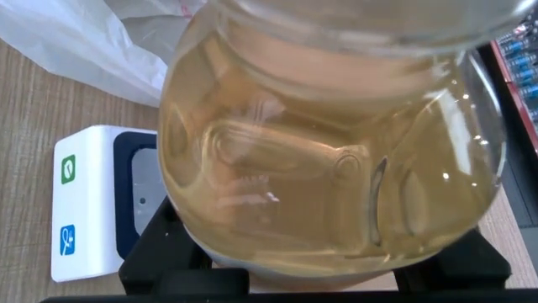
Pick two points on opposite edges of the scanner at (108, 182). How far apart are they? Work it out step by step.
True span ≈ 9.0 cm
Endpoints: (106, 274), (110, 125)
Apparent span = √((110 - 106)² + (274 - 125)²) = 149 px
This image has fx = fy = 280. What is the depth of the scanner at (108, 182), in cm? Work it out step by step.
Distance = focal length × true span / apparent span = 280 × 9.0 / 149 = 16.9 cm
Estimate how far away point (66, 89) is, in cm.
21.5
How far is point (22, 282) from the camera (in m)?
0.17
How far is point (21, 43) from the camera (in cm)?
18.2
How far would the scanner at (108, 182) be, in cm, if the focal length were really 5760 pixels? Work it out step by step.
Distance = focal length × true span / apparent span = 5760 × 9.0 / 149 = 347.9 cm
